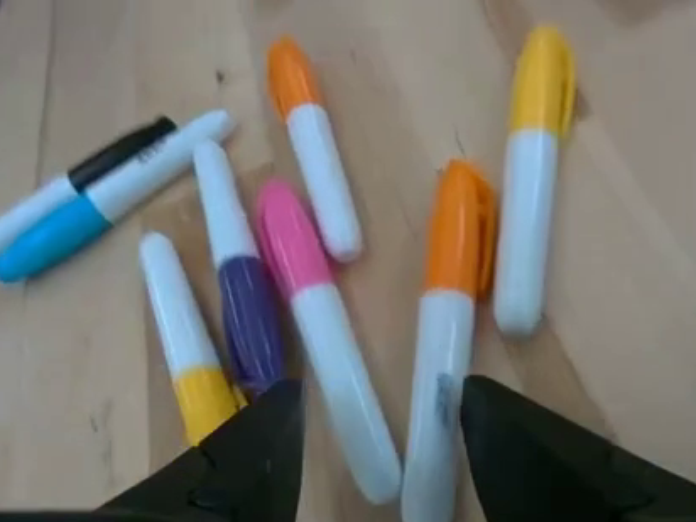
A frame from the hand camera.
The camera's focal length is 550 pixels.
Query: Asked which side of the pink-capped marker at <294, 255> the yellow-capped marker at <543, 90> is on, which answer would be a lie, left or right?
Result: left
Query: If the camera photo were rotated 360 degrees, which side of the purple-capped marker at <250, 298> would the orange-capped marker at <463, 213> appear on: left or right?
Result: right
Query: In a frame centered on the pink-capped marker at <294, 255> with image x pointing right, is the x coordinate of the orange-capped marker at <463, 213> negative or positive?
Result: positive
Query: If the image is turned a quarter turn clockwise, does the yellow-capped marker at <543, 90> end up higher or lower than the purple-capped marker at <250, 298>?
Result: lower
